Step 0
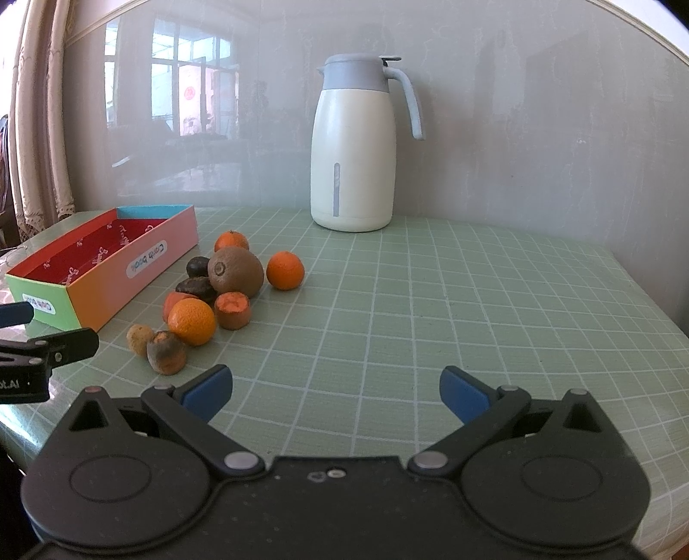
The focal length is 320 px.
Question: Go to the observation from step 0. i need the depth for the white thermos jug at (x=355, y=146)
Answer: about 40.6 centimeters

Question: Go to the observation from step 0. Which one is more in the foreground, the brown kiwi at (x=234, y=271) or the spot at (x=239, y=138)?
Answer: the brown kiwi at (x=234, y=271)

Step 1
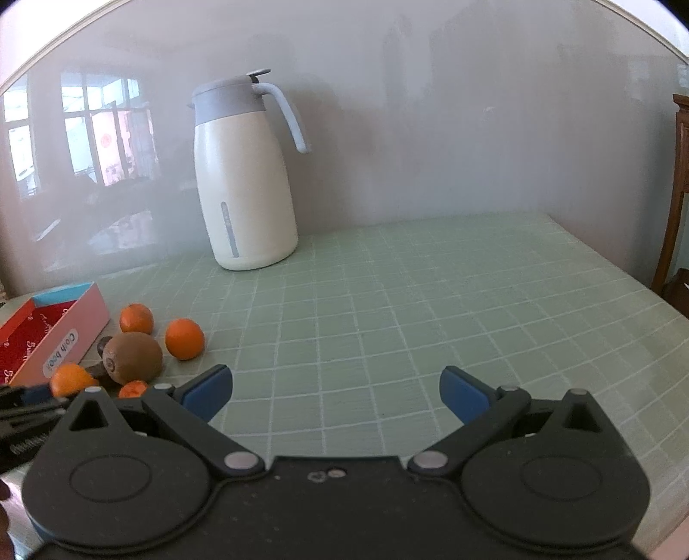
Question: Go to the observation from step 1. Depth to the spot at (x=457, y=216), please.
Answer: about 53.3 centimeters

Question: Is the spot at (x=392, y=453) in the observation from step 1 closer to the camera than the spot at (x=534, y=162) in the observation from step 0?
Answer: yes

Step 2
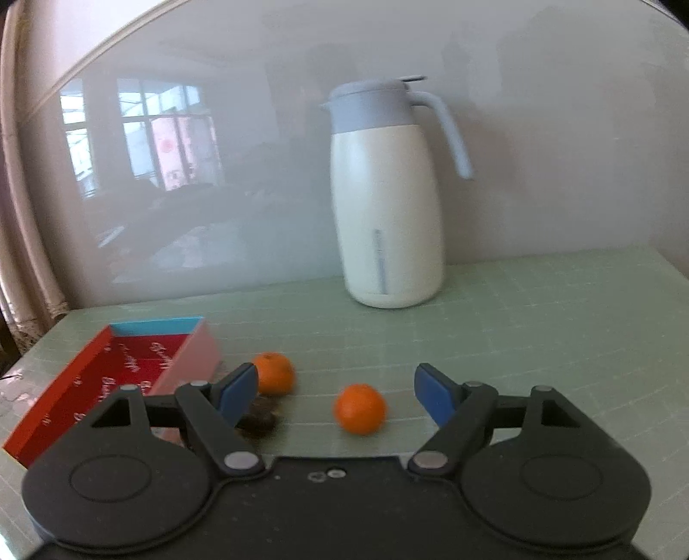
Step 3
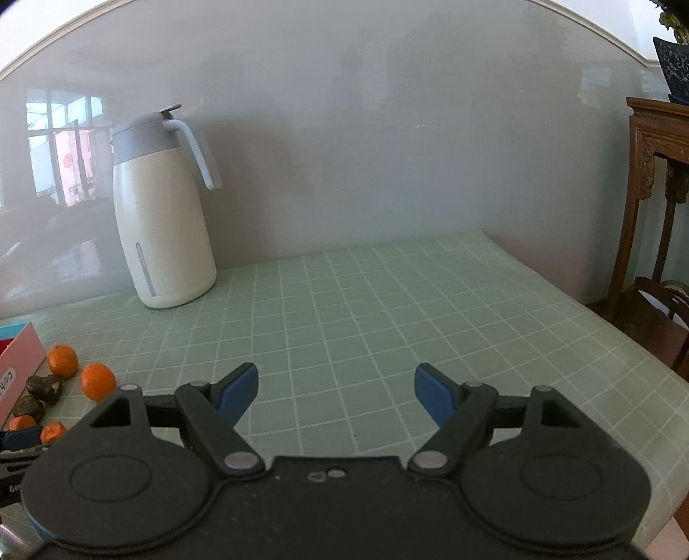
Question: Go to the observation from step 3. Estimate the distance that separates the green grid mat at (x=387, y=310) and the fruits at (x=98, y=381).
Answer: about 31.1 centimeters

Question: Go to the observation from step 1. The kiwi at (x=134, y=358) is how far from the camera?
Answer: about 22.5 centimeters

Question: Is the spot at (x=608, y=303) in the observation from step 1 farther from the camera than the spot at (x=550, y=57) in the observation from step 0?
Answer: no

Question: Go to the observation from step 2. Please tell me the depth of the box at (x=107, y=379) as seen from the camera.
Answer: about 32.5 centimeters

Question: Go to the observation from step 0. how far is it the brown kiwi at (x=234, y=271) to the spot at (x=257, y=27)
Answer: about 50.3 centimeters

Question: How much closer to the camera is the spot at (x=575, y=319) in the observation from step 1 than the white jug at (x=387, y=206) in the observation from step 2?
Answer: 7.8 centimeters

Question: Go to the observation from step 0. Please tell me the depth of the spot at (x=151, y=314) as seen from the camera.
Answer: about 27.7 centimeters

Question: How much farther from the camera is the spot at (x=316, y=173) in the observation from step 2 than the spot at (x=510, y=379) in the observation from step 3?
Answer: 21.3 centimeters

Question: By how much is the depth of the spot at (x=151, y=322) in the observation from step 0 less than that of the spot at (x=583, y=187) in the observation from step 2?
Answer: 11.9 centimeters

